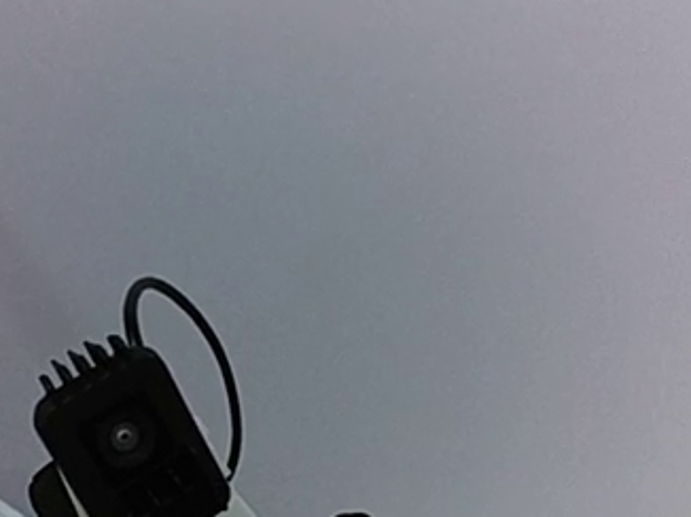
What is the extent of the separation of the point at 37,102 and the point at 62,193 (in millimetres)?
74

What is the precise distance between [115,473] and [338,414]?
39.1 centimetres

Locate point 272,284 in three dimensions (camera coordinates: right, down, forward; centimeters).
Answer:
(-5.4, 1.9, 53.1)

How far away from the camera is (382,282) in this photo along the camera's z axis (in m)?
0.53

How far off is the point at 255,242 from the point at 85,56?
19.3 centimetres

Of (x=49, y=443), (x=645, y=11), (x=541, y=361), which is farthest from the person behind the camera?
(x=541, y=361)

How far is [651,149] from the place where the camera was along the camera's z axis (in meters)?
0.50

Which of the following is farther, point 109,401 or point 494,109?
point 494,109

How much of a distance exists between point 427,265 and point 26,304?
1.046ft

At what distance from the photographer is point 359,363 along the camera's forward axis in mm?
539

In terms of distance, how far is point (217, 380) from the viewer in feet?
1.80

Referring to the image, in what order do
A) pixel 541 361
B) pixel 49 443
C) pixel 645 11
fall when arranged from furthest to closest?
pixel 541 361 > pixel 645 11 > pixel 49 443

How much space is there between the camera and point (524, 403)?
537mm

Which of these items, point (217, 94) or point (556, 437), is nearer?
point (217, 94)

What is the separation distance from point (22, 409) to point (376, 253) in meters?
0.33

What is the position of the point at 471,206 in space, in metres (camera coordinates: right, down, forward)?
(0.090, -0.037, 0.512)

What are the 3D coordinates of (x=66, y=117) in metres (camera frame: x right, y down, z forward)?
(-0.211, -0.109, 0.517)

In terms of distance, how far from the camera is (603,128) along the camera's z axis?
0.50m

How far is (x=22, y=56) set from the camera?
51.0 centimetres

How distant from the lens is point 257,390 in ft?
1.79

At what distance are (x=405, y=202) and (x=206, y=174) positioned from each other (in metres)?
0.14

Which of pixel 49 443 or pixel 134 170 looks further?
pixel 134 170

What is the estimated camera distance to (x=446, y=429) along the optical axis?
0.54 m
